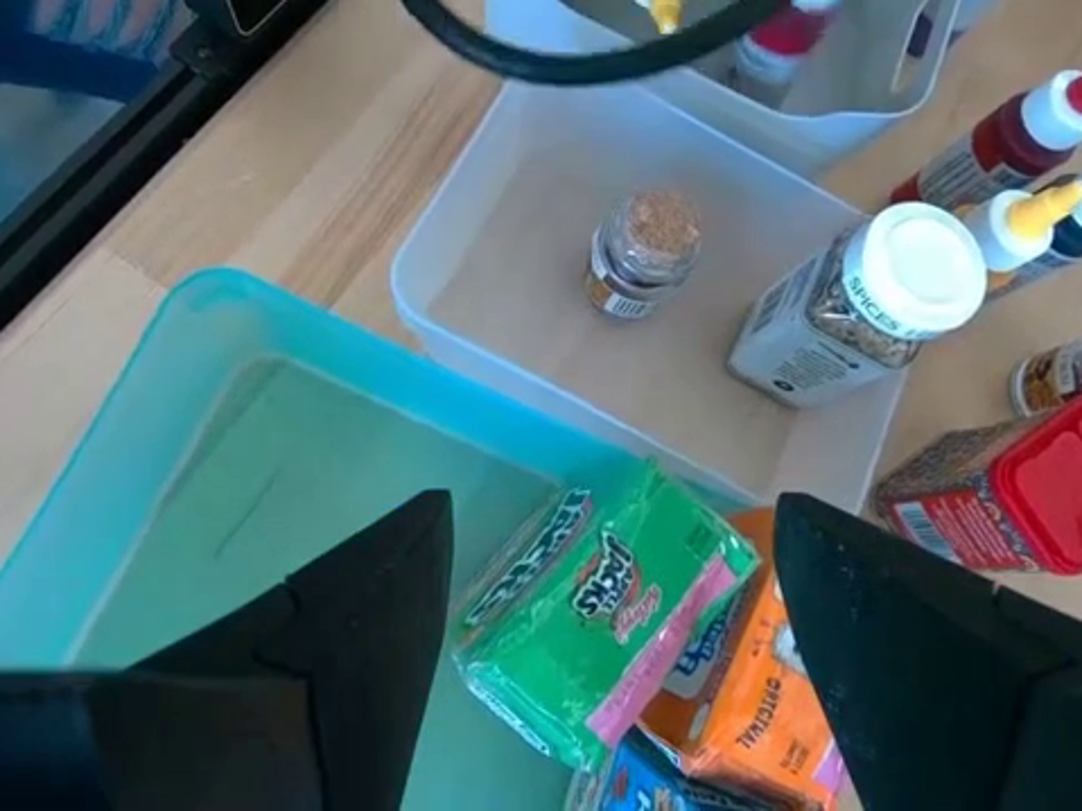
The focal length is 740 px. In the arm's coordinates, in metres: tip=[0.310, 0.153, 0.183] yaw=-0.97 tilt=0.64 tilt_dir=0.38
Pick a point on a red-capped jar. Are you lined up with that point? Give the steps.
Red-capped jar: pixel (1024, 493)
Going straight down, the gripper lands at: (534, 557)
Offset right in the picture ~ 0.176 m
Offset up in the picture ~ 0.024 m
Picture right, in the arm's axes = (cos(yaw), sin(yaw)) = (cos(-0.97), sin(-0.97)) = (0.565, -0.825)
Picture up, in the arm's axes = (-sin(yaw), cos(yaw)) = (0.825, 0.565)
Move = offset right * picture right + offset up * picture up = 0.176 * (0.565, -0.825) + 0.024 * (0.825, 0.565) = (0.119, -0.132) m
Target = tip + move = (0.310, 0.153) + (0.119, -0.132) = (0.429, 0.021) m
Distance to move = sqrt(0.119**2 + (-0.132)**2) = 0.178 m
Lined up (within 0.02 m)? 0.178 >= 0.02, so no
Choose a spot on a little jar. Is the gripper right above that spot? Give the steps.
Little jar: pixel (649, 236)
Going straight down, the gripper lands at: (534, 557)
Offset right in the picture ~ 0.047 m
Offset up in the picture ~ 0.120 m
Picture right, in the arm's axes = (cos(yaw), sin(yaw)) = (cos(-0.97), sin(-0.97)) = (0.565, -0.825)
Picture up, in the arm's axes = (-sin(yaw), cos(yaw)) = (0.825, 0.565)
Move = offset right * picture right + offset up * picture up = 0.047 * (0.565, -0.825) + 0.120 * (0.825, 0.565) = (0.126, 0.029) m
Target = tip + move = (0.310, 0.153) + (0.126, 0.029) = (0.436, 0.182) m
Distance to move = sqrt(0.126**2 + 0.029**2) = 0.129 m
Lined up (within 0.02 m)? 0.129 >= 0.02, so no
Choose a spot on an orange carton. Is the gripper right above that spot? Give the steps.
Orange carton: pixel (733, 719)
Going straight down, the gripper lands at: (534, 557)
Offset right in the picture ~ 0.046 m
Offset up in the picture ~ -0.040 m
Picture right, in the arm's axes = (cos(yaw), sin(yaw)) = (cos(-0.97), sin(-0.97)) = (0.565, -0.825)
Picture up, in the arm's axes = (-sin(yaw), cos(yaw)) = (0.825, 0.565)
Move = offset right * picture right + offset up * picture up = 0.046 * (0.565, -0.825) + (-0.040) * (0.825, 0.565) = (-0.007, -0.061) m
Target = tip + move = (0.310, 0.153) + (-0.007, -0.061) = (0.303, 0.092) m
Distance to move = sqrt((-0.007)**2 + (-0.061)**2) = 0.061 m
Lined up (within 0.02 m)? 0.061 >= 0.02, so no
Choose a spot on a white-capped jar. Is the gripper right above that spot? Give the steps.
White-capped jar: pixel (888, 288)
Going straight down, the gripper lands at: (534, 557)
Offset right in the picture ~ 0.112 m
Offset up in the picture ~ 0.084 m
Picture right, in the arm's axes = (cos(yaw), sin(yaw)) = (cos(-0.97), sin(-0.97)) = (0.565, -0.825)
Picture up, in the arm's axes = (-sin(yaw), cos(yaw)) = (0.825, 0.565)
Move = offset right * picture right + offset up * picture up = 0.112 * (0.565, -0.825) + 0.084 * (0.825, 0.565) = (0.133, -0.045) m
Target = tip + move = (0.310, 0.153) + (0.133, -0.045) = (0.443, 0.108) m
Distance to move = sqrt(0.133**2 + (-0.045)**2) = 0.140 m
Lined up (within 0.02 m)? 0.140 >= 0.02, so no
